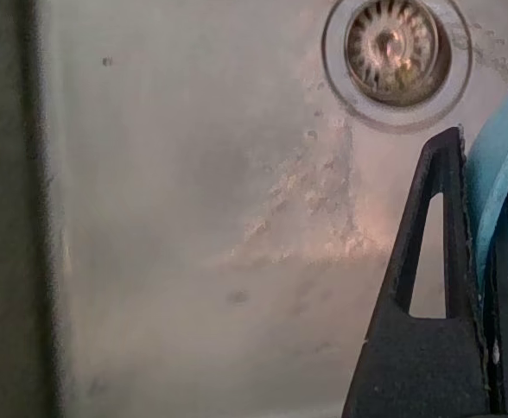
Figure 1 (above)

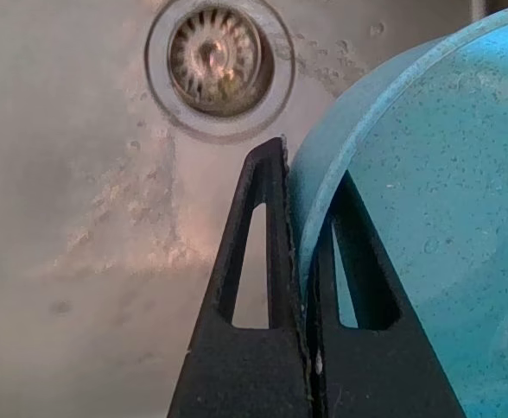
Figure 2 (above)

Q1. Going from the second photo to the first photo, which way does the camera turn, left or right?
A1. left

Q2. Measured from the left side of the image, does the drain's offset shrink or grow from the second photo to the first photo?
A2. grow

